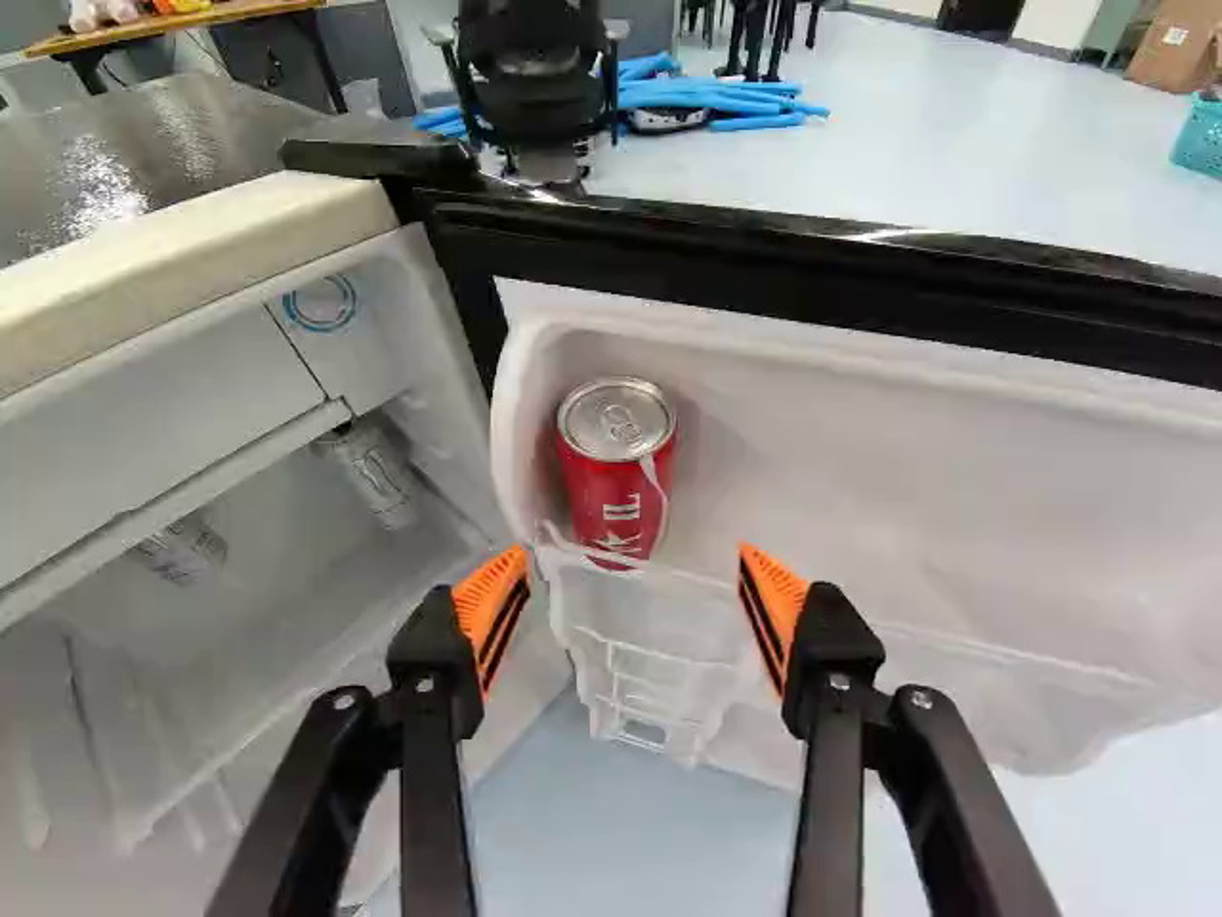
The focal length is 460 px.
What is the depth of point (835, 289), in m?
0.171
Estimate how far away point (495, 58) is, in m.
1.411
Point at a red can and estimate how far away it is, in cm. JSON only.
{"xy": [617, 476], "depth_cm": 20.1}
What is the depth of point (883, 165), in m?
2.344
